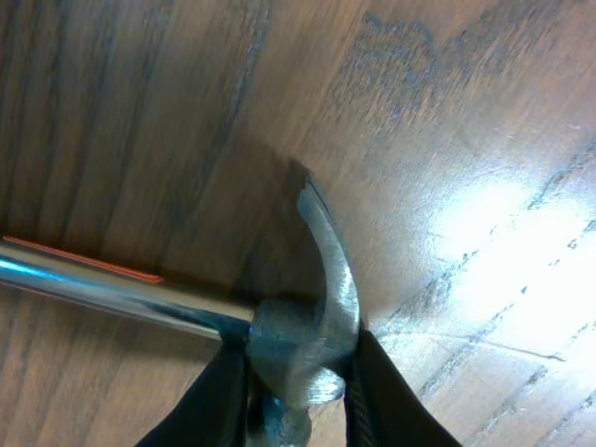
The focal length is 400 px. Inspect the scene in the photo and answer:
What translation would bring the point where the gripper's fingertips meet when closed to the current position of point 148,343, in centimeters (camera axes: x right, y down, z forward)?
(-3.2, -0.5, 0.3)

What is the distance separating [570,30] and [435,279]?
0.05 m

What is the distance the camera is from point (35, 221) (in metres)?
0.09

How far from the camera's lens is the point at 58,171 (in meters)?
0.08

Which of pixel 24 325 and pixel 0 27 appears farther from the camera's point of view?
pixel 24 325

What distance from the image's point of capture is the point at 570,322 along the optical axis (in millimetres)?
94

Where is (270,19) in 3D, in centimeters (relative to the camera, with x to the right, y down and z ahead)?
(-0.5, -3.7, 7.3)

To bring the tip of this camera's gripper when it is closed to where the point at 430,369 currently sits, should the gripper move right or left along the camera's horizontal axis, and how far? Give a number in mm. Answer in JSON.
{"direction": "right", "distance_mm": 37}

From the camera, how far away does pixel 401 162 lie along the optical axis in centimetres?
8.2

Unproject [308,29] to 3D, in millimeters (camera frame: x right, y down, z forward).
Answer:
(2, -35, 73)

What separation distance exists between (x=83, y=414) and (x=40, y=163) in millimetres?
69

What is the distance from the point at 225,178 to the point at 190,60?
2.4 cm

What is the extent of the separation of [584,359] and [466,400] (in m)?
0.03

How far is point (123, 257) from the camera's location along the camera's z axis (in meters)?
0.09

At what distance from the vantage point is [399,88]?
7.7 centimetres

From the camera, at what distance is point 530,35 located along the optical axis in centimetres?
7.4

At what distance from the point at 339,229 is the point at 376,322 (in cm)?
2.5

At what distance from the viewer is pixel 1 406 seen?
105mm

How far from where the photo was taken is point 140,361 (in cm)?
10.0

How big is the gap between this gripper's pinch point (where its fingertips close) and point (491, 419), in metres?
0.06

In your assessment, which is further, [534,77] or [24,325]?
[24,325]

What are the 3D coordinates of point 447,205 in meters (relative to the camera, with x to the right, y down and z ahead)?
(0.031, -0.004, 0.085)

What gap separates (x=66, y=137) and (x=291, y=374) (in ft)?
0.22
